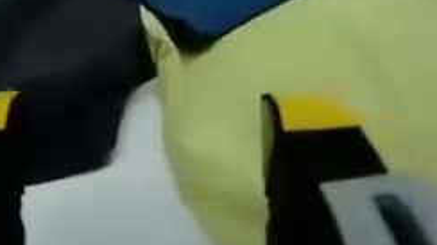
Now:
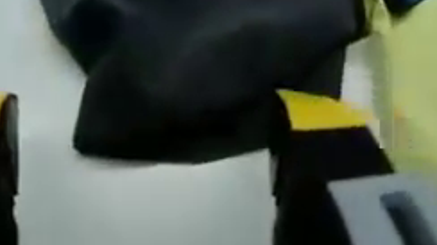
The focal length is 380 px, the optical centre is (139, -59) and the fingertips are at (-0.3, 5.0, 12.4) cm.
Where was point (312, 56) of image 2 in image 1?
[83, 106]
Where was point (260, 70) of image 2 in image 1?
[40, 123]
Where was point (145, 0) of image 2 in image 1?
out of view
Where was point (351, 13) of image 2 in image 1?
[134, 58]
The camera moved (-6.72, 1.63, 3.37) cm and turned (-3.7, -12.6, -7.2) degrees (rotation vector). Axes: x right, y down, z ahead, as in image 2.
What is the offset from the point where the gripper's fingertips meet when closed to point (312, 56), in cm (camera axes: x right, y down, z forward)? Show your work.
In image 1: (83, 106)
Lens distortion: too large to triangulate
Depth by eye ≈ 14.1 cm
Right of the camera ≈ 7.2 cm
Down from the camera ≈ 4.8 cm
Offset = (right, down, depth) − fingertips = (7.2, 4.8, 14.1) − (-0.3, 5.0, 12.4) = (7.5, -0.2, 1.7) cm
If I closed now, would that point be between the fingertips? no
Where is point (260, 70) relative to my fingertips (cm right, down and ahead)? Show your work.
In image 1: (40, 123)
Lens distortion: too large to triangulate
Depth by eye ≈ 13.6 cm
Right of the camera ≈ 4.7 cm
Down from the camera ≈ 5.0 cm
Offset = (right, down, depth) − fingertips = (4.7, 5.0, 13.6) − (-0.3, 5.0, 12.4) = (5.0, 0.0, 1.2) cm
If I closed now, would that point be between the fingertips? maybe
